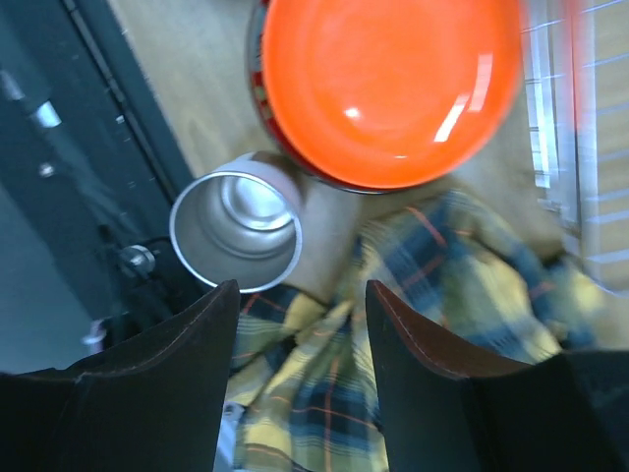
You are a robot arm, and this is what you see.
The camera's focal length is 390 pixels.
Prompt: Compute the distance along the gripper's forward axis from the finger tips to the cloth located at (450, 258). Use cm. Tell me briefly.
Response: Roughly 6.9 centimeters ahead of the tips.

Prompt: I'm aiming for the cup located at (234, 218): left or right from here? Tell me briefly.
Response: Easy: left.

Prompt: Compute the distance along the gripper's forward axis from the finger tips to the cup located at (234, 218). Use cm. Tell me briefly.
Response: Close to 13.2 centimeters.

Prompt: The orange-red dish located at (387, 90), left of the hand or right of it? Tell me briefly.
Response: Pretty sure it's right.

Prompt: Do you need to move left to be aligned with the cloth located at (450, 258)?
Response: nope

Prompt: How far must you still advance to be level with the orange-red dish located at (387, 90), in cm? Tell me briefly.
Response: 14.3 centimeters from the fingertips.

